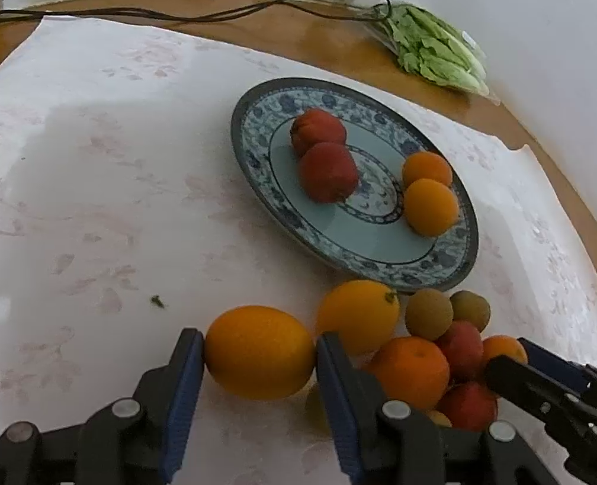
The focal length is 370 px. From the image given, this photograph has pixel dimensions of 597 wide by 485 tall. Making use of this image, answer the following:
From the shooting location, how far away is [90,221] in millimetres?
141

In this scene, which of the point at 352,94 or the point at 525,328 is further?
the point at 352,94

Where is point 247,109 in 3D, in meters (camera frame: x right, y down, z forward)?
(-0.029, -0.079, 0.204)

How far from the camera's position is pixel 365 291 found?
0.137m

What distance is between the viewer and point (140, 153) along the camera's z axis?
17.4cm

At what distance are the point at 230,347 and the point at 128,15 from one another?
12.73 inches

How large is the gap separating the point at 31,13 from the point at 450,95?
51.3cm

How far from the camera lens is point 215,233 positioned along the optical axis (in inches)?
6.49

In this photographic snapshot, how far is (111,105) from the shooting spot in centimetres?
18.5

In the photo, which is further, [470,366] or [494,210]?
[494,210]

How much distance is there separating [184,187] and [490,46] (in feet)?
2.230

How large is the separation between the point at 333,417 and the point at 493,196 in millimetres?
296

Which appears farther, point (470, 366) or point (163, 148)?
point (163, 148)

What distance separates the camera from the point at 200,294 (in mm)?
145

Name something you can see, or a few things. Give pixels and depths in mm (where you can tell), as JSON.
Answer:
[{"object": "blue patterned plate", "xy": [254, 162]}, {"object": "large orange", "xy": [259, 365], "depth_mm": 107}]

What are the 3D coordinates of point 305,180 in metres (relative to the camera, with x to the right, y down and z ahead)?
(0.004, -0.032, 0.187)

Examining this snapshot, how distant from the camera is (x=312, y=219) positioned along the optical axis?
0.615ft

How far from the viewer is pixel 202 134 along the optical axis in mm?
200
